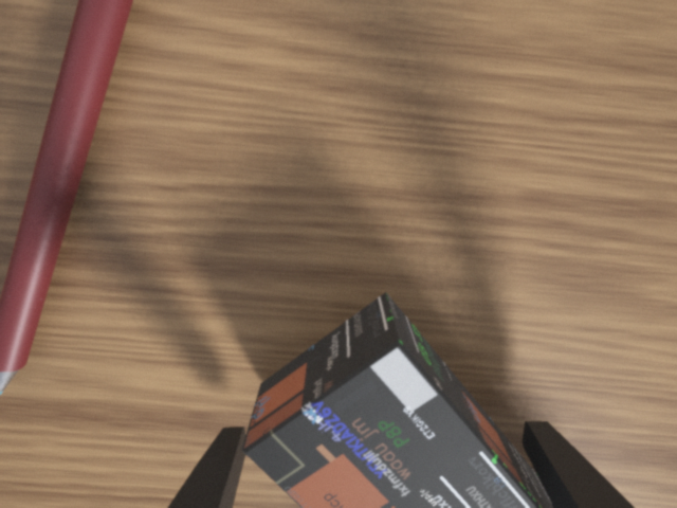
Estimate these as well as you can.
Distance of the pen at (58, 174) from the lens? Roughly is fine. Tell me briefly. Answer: Somewhere near 10cm.
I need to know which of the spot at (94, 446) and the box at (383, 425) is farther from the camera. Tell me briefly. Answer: the spot at (94, 446)
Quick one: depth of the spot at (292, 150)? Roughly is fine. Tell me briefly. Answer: Close to 11cm.
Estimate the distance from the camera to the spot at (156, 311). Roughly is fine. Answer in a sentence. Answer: It's about 12cm away.
